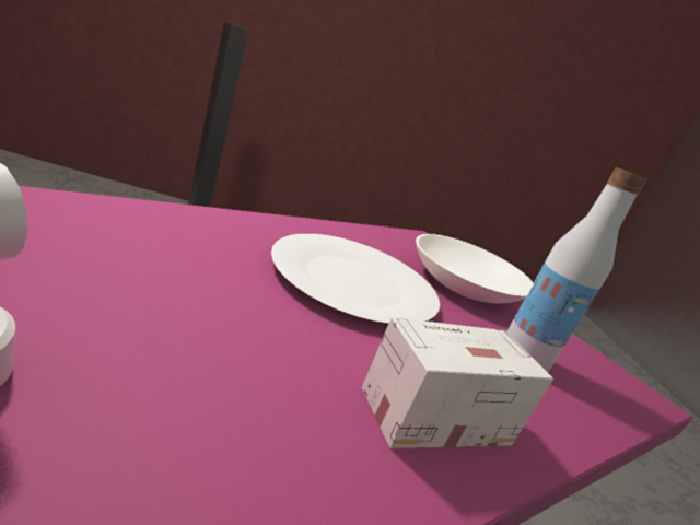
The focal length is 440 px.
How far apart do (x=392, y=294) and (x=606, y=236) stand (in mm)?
241

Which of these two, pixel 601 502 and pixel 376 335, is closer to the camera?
pixel 376 335

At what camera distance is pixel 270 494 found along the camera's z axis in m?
0.26

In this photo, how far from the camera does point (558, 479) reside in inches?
13.78

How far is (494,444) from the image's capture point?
1.180 feet

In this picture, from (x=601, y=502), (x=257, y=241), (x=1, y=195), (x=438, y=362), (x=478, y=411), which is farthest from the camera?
(x=601, y=502)

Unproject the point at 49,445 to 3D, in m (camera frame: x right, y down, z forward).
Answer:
(-0.163, 0.099, 0.240)

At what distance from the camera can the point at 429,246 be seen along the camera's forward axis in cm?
71.5

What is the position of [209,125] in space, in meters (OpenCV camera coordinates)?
(-0.569, -0.555, 1.790)

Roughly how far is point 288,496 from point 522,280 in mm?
533

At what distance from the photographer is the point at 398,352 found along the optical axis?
32.9 centimetres

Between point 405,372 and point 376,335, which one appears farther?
point 376,335

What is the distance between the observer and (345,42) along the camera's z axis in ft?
8.63

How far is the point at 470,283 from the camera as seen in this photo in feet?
1.91

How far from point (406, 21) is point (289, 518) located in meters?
2.87

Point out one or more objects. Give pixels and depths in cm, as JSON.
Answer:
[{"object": "bottle", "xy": [573, 273], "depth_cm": 45.2}, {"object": "bowl", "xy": [473, 269], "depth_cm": 73.1}, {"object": "plate", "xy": [354, 278], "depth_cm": 56.1}, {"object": "box", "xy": [452, 385], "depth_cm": 30.8}]

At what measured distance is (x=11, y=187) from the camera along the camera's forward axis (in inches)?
8.95

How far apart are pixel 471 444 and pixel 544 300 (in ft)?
0.64
